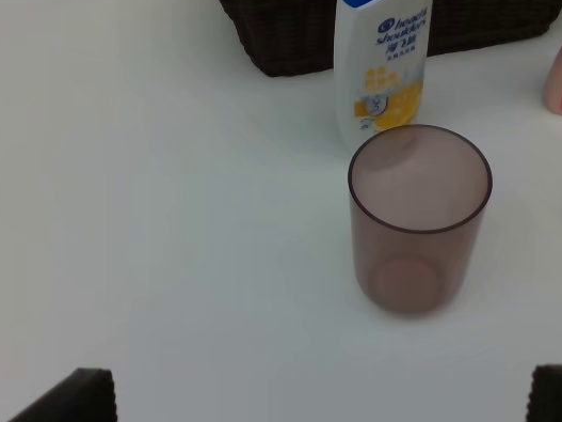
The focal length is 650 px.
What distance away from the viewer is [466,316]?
1.260 feet

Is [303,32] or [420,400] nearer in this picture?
[420,400]

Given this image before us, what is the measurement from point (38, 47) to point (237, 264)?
0.933 feet

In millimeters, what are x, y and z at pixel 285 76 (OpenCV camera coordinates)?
(3, -107, 519)

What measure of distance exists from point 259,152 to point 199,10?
0.178 m

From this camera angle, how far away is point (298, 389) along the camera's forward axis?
365 millimetres

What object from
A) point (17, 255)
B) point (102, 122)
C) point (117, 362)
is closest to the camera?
point (117, 362)

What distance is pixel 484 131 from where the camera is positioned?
47.1cm

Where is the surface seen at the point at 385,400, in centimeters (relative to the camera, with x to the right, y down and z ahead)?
(5.8, 10.4, 35.7)

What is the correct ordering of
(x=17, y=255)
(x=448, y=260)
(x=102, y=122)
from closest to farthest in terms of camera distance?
(x=448, y=260) < (x=17, y=255) < (x=102, y=122)

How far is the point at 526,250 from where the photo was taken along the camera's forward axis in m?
0.408

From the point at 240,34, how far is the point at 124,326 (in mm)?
232

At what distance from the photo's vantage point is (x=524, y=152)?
45.7cm

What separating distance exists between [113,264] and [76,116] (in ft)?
0.473

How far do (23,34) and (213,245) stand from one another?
0.944ft

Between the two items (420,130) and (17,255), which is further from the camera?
(17,255)

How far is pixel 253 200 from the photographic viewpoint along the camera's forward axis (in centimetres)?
44.8

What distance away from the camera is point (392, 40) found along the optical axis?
36.3cm

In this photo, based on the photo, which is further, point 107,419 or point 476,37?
point 476,37

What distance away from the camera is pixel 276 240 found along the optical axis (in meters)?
0.426

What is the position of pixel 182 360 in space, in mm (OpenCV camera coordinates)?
(-57, 87, 381)

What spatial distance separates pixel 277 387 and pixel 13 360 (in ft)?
0.517

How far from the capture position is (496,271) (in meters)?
0.401
